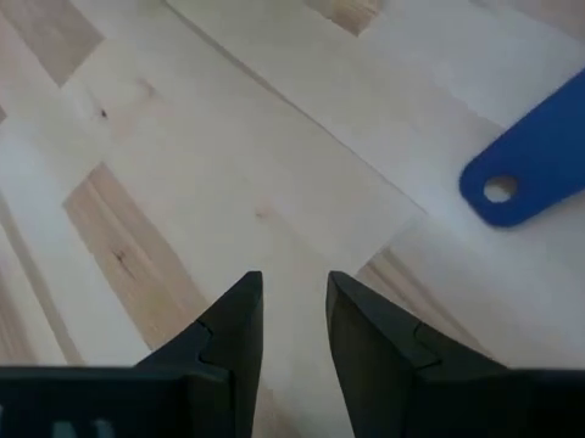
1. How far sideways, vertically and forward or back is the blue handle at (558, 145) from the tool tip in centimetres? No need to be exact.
right by 9, up by 3 and forward by 4
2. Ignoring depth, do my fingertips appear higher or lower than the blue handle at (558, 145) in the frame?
lower
